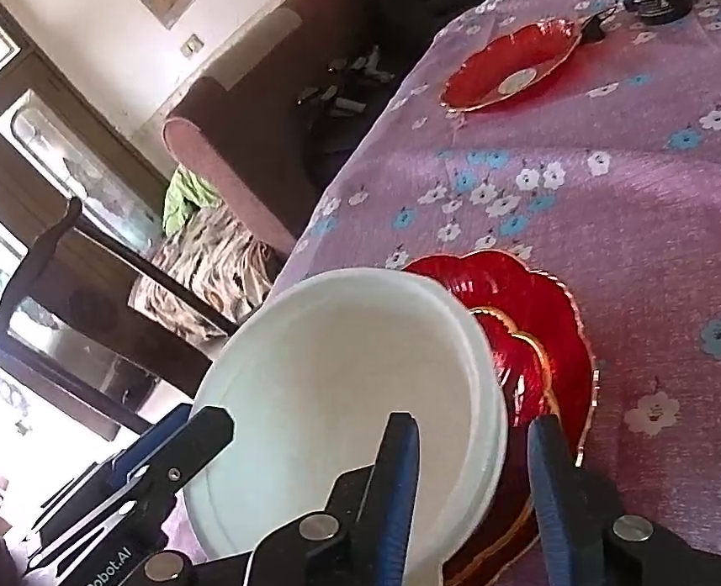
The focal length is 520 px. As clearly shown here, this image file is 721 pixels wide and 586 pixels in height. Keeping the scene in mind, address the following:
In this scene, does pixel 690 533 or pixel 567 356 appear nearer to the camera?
pixel 690 533

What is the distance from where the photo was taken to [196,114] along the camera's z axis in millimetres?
1342

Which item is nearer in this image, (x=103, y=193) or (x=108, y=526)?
(x=108, y=526)

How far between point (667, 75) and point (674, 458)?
12.15 inches

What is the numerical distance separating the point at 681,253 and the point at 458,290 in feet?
0.411

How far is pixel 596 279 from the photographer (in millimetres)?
268

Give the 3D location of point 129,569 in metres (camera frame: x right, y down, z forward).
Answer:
(-0.082, 0.089, 0.142)

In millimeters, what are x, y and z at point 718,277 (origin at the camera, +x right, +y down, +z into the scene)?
(176, -8, 212)

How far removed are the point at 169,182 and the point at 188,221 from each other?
78.9cm

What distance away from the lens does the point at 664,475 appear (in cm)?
17.7

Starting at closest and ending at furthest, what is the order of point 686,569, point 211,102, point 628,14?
point 686,569 → point 628,14 → point 211,102

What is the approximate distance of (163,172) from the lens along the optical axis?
3.357m

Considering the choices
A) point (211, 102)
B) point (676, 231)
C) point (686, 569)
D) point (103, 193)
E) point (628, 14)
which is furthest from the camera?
point (103, 193)

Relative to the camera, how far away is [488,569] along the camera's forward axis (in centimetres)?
17.0

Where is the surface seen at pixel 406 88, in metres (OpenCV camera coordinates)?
(0.054, -0.275, 0.657)

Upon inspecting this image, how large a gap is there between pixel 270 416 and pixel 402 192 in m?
0.291

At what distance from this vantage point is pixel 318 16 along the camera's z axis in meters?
1.637

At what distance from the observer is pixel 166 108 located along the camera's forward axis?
2.907 m

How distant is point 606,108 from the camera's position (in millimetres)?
353

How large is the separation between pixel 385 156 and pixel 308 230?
11.4cm

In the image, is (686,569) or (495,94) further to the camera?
(495,94)

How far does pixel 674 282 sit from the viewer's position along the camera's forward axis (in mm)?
231

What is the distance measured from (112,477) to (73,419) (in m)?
2.994
